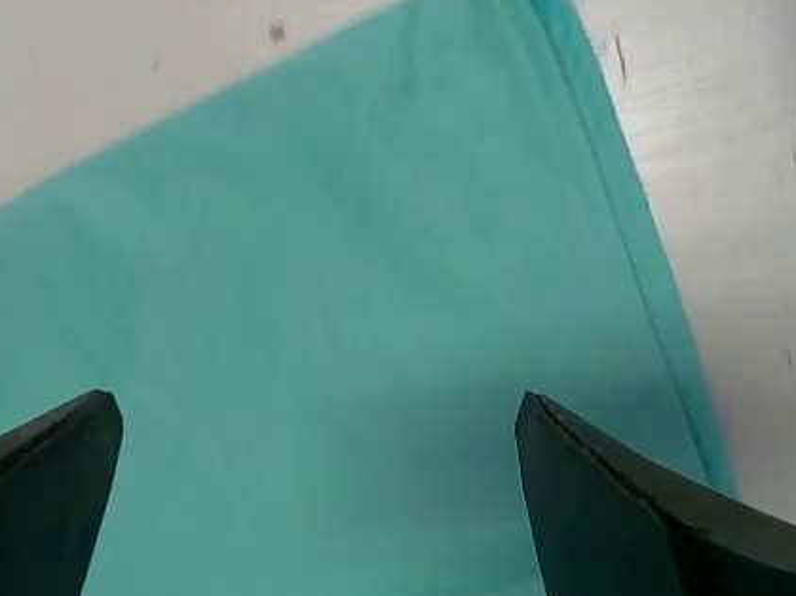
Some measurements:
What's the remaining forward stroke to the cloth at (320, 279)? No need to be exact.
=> ~5 in.
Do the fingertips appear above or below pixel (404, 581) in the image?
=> Above.
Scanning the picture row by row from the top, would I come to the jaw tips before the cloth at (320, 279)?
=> No.
